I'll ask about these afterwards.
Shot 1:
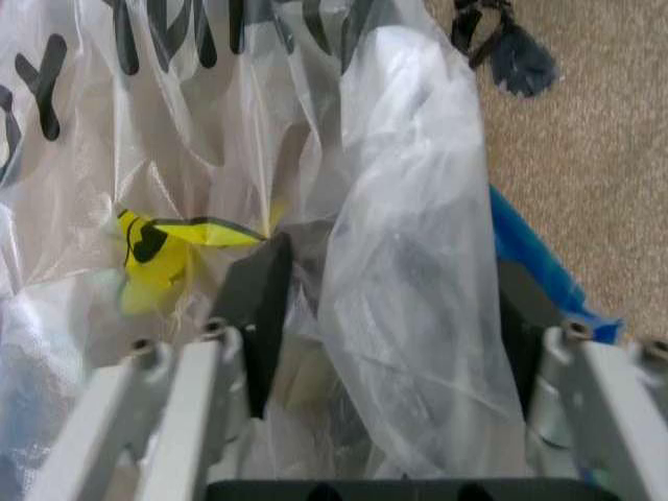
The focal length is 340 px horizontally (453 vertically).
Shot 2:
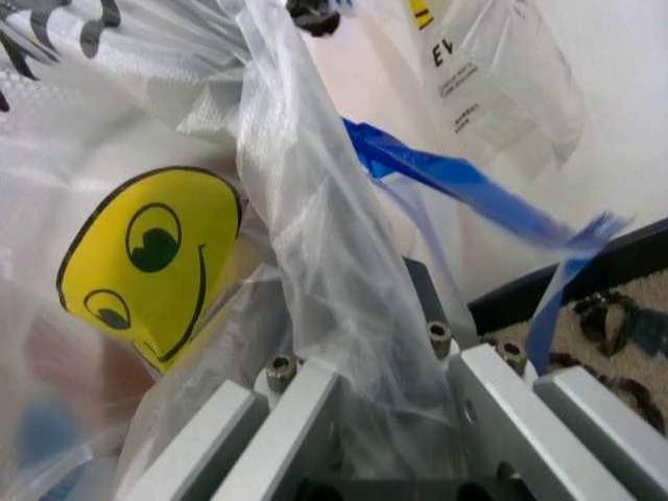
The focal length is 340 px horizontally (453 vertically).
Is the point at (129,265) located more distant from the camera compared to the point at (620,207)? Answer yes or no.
No.
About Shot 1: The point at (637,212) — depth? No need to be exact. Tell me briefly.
It's roughly 27 centimeters from the lens.
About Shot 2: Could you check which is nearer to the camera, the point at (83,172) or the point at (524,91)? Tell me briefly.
The point at (83,172), I think.
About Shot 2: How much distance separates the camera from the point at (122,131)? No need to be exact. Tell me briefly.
It's 12 centimeters away.
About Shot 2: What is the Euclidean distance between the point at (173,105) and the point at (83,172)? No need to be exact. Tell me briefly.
Somewhere around 4 centimeters.
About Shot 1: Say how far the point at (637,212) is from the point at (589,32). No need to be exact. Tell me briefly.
approx 13 centimeters
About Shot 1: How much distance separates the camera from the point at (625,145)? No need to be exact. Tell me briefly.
Somewhere near 28 centimeters.
